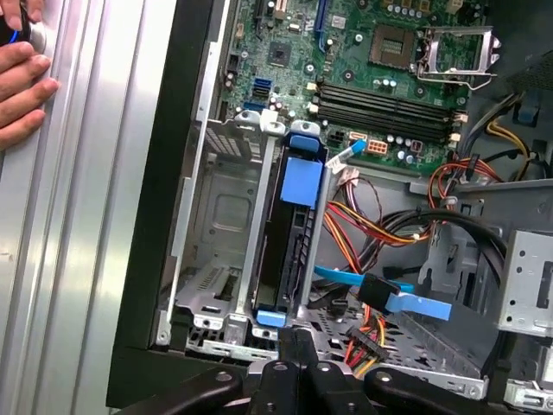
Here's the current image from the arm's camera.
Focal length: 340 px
From this vantage point, how far off is the disk @ 290,251 (m)?

0.207 metres

The drive cage @ 216,216 — depth (m)?

0.355 metres

Tell me how far into the scene the spot at pixel 198,310 sits, measured from the camera. Answer in m.

0.207 metres

How far away does the spot at pixel 337,111 sit from the point where this was shot (m)?

0.336 metres

Between the spot at pixel 79,185 and the spot at pixel 327,308, which is at greater depth?

The spot at pixel 79,185

I want to know how far the spot at pixel 283,136 is from the camera. Answer in m.

0.202 metres

What depth does the camera see the spot at pixel 111,138 at (m)?

0.354 metres

